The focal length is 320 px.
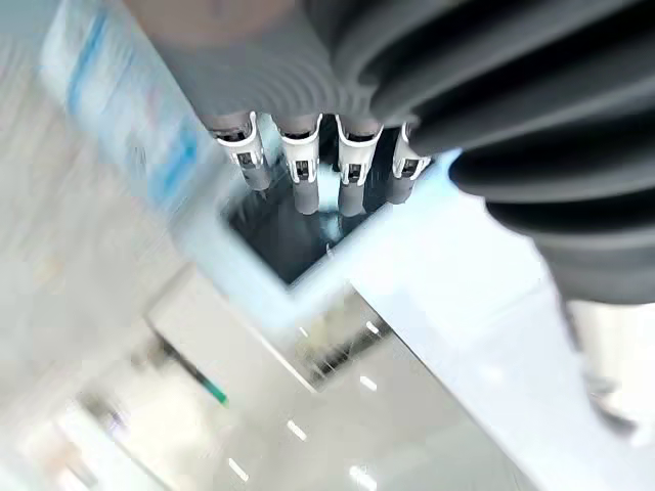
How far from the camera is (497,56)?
0.06m

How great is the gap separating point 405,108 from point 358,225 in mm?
203

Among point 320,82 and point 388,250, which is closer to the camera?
point 320,82

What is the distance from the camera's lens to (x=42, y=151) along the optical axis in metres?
0.94

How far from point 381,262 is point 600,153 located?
0.32 meters

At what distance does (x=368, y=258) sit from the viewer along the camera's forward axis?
0.30m

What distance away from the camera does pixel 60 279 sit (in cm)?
120.6

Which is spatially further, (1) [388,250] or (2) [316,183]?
(1) [388,250]

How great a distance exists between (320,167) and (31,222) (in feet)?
4.21

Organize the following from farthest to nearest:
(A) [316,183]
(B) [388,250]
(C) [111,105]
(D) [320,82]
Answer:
(B) [388,250], (C) [111,105], (A) [316,183], (D) [320,82]

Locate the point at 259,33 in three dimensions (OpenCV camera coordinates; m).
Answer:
(-0.017, -0.054, 0.075)

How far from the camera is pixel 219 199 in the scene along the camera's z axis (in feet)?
0.95

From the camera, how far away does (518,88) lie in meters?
0.07

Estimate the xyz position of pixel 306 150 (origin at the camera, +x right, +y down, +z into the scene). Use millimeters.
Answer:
(-13, -55, 155)

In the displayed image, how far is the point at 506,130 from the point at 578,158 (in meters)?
0.02

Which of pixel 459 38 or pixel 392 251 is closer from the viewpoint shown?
pixel 459 38

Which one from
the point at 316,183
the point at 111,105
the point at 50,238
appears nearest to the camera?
the point at 316,183

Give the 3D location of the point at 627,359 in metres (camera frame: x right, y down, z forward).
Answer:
(0.163, 0.053, 0.178)

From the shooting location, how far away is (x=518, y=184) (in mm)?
91

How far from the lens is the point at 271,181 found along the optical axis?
0.28 m

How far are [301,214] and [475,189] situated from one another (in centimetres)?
20.0

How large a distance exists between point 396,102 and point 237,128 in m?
0.07

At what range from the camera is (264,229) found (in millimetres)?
299
